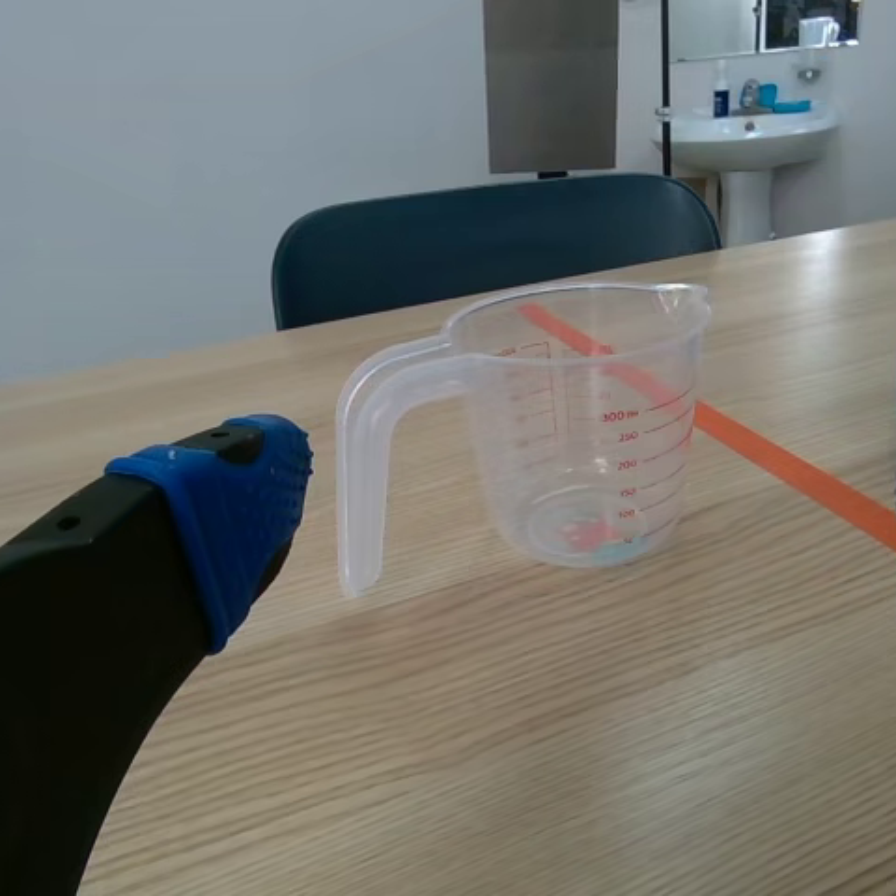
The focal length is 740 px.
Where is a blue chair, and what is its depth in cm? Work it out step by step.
Position in the image: (493, 245)
Edges: (271, 274), (697, 195)
Size in pixels = sqrt((697 - 271)^2 + (274 - 195)^2) = 433 px
Real size: about 42.9 cm
Distance from the camera = focal length * real size / size in pixels = 740 * 42.9 / 433 = 73.3 cm
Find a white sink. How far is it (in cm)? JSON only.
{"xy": [743, 137], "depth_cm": 202.4}
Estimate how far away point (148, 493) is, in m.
0.08
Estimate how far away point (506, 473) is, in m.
0.25
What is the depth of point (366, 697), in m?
0.22
